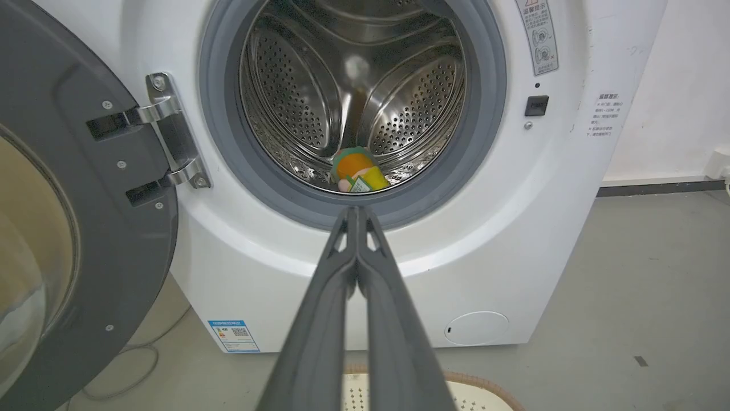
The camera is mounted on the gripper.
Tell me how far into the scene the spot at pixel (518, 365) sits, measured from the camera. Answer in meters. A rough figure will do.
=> 0.53m
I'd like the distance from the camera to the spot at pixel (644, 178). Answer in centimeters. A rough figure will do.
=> 91cm
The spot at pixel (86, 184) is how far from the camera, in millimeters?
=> 257mm
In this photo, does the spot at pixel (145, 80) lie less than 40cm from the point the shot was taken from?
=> yes
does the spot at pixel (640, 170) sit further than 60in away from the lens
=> no
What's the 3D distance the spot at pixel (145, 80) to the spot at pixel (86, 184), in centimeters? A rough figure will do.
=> 12cm
